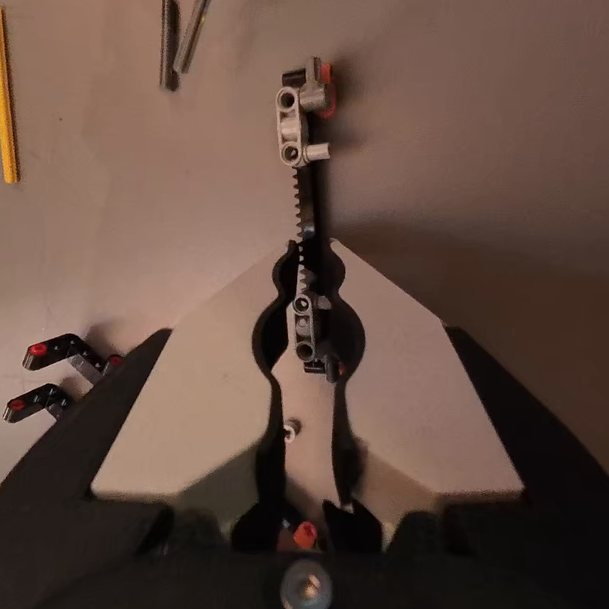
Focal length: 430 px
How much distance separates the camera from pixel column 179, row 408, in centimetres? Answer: 7.7cm
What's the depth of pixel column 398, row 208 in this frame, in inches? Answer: 5.6in
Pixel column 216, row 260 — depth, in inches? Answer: 6.7in
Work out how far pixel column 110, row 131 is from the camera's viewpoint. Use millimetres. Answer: 175mm
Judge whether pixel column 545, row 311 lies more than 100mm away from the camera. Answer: yes
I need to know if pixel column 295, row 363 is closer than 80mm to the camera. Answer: no
